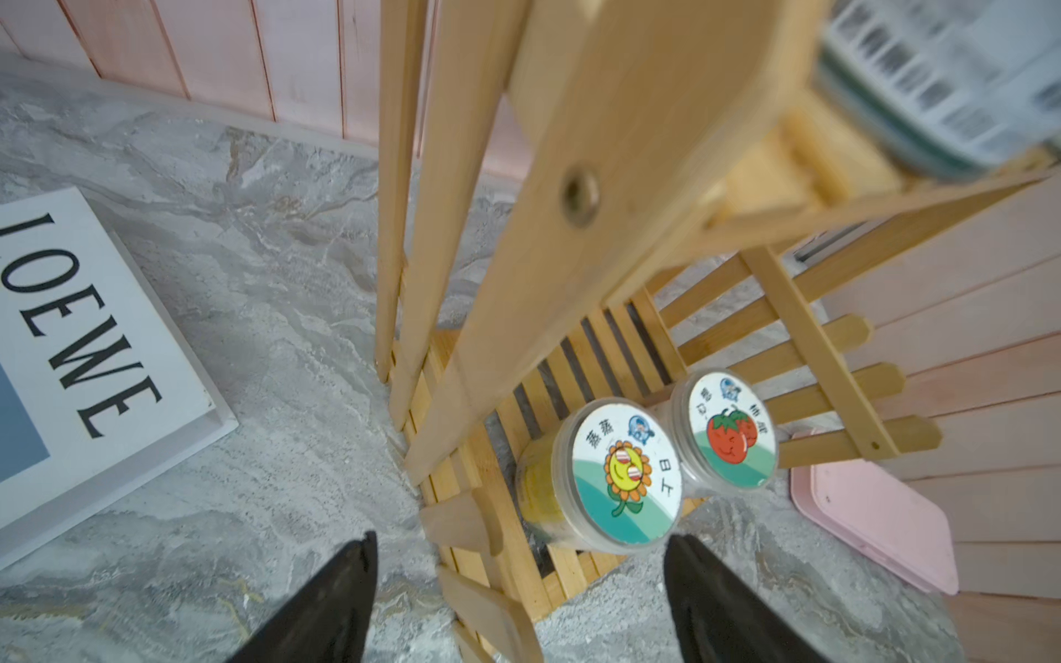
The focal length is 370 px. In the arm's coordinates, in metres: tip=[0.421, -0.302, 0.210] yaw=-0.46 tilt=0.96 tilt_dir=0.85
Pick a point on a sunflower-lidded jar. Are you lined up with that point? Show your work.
Sunflower-lidded jar: pixel (598, 477)
Where the gripper would land if lowered straight down: (432, 536)
Gap right in the picture ≈ 0.081 m
Gap up in the picture ≈ 0.029 m
Picture right, in the arm's axes = (cos(yaw), sin(yaw)) = (cos(-0.46), sin(-0.46)) = (0.896, -0.444)
Picture up, in the arm's axes = (-sin(yaw), cos(yaw)) = (0.444, 0.896)
Move = gap right × picture right + gap up × picture up = 0.081 × (0.896, -0.444) + 0.029 × (0.444, 0.896) = (0.085, -0.010) m
Target = tip + move = (0.421, -0.302) + (0.085, -0.010) = (0.506, -0.312) m
Distance to move = √(0.085² + (-0.010)²) = 0.086 m
Lined up (within 0.02 m)? 0.086 ≥ 0.02, so no
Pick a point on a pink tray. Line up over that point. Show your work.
Pink tray: pixel (849, 495)
Where the gripper would land if lowered straight down: (432, 536)
Gap right in the picture ≈ 0.416 m
Gap up in the picture ≈ 0.031 m
Picture right, in the arm's axes = (cos(yaw), sin(yaw)) = (cos(-0.46), sin(-0.46)) = (0.896, -0.444)
Picture up, in the arm's axes = (-sin(yaw), cos(yaw)) = (0.444, 0.896)
Move = gap right × picture right + gap up × picture up = 0.416 × (0.896, -0.444) + 0.031 × (0.444, 0.896) = (0.387, -0.157) m
Target = tip + move = (0.421, -0.302) + (0.387, -0.157) = (0.808, -0.459) m
Distance to move = √(0.387² + (-0.157)²) = 0.418 m
Already lined up (within 0.02 m)? 0.418 ≥ 0.02, so no
